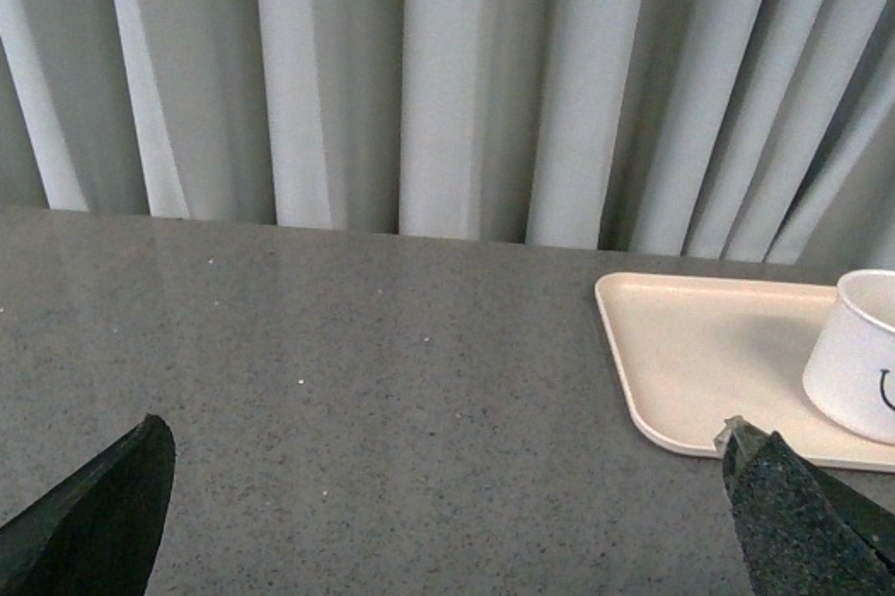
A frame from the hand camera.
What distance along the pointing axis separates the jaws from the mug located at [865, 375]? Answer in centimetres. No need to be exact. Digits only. 25
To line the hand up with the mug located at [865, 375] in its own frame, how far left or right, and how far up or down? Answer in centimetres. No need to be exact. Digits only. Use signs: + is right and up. 29, -18
